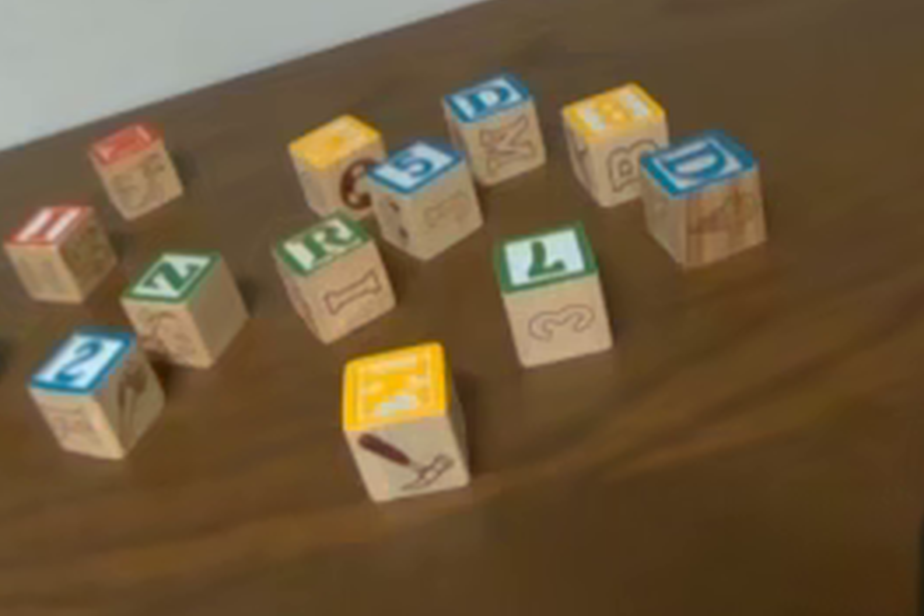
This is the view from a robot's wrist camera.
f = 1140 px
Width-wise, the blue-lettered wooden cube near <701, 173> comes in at 3.8 cm.
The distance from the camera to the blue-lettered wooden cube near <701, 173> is 37.1 cm.
